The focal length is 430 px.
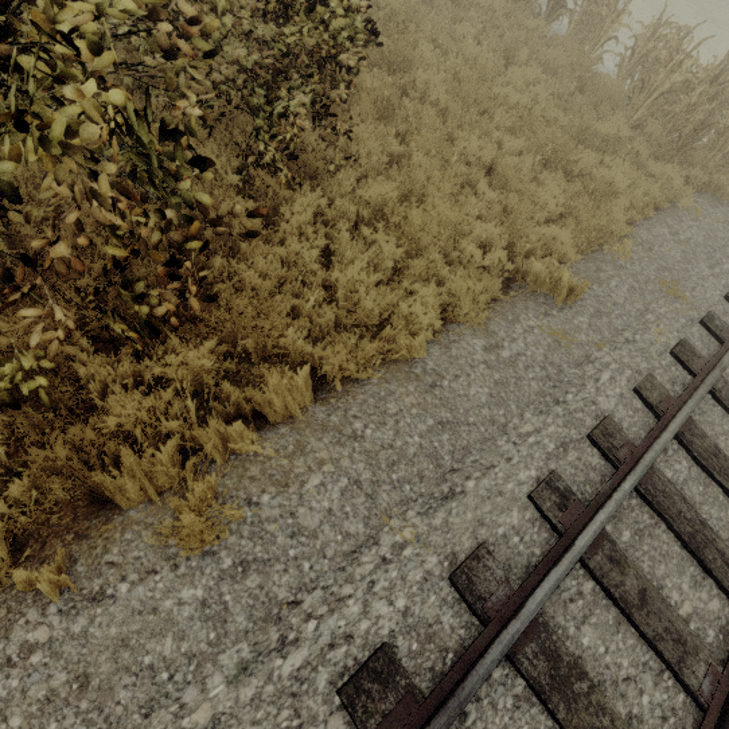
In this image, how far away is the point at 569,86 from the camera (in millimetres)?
9644

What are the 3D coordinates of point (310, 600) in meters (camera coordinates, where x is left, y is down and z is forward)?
(0.36, 1.60, 2.87)

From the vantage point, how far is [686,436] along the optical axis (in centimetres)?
449

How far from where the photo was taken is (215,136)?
210 inches

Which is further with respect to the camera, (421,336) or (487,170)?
(487,170)

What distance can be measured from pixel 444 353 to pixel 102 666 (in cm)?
358

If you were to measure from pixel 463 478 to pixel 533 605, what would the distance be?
1057mm

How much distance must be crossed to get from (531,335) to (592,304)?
4.18ft

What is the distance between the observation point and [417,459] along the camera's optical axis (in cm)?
367

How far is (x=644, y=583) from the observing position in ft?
11.4

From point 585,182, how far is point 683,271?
2.08 meters

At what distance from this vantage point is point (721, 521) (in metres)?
4.12

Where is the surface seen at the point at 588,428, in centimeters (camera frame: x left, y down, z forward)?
(-224, 64, 422)

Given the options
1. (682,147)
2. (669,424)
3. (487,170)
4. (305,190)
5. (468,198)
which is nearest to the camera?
(669,424)

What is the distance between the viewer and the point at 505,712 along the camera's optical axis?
109 inches

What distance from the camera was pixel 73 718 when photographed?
7.56 ft

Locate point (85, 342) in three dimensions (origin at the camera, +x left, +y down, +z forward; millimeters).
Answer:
(2306, -179, 3630)

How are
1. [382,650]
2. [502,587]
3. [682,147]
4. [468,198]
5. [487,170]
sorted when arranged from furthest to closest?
[682,147], [487,170], [468,198], [502,587], [382,650]

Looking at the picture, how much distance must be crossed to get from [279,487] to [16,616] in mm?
1646

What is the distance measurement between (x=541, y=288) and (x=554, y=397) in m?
1.67

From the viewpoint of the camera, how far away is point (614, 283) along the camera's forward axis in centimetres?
588

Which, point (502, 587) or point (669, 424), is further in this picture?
point (669, 424)

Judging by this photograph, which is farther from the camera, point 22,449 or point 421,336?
point 421,336
